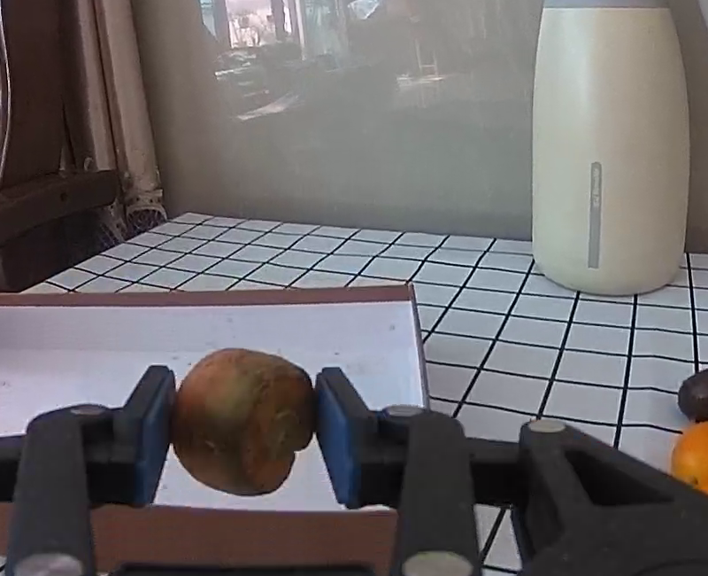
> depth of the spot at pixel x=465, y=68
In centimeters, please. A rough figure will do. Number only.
60
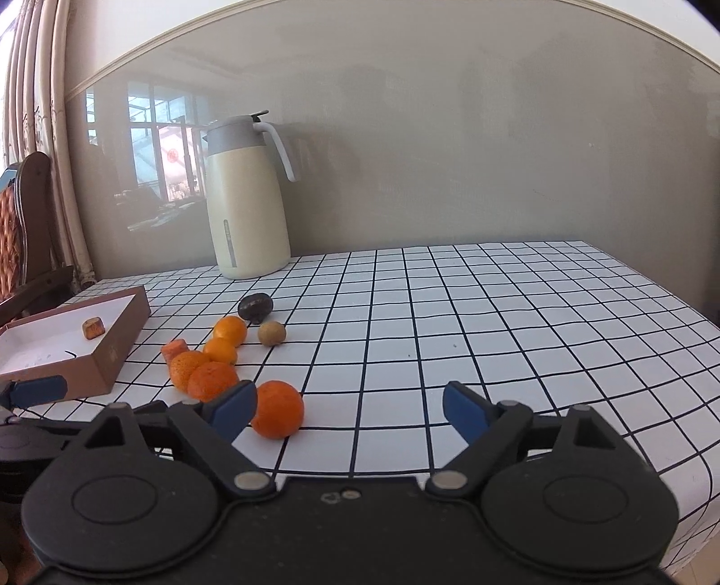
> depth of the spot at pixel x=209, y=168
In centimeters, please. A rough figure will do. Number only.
47
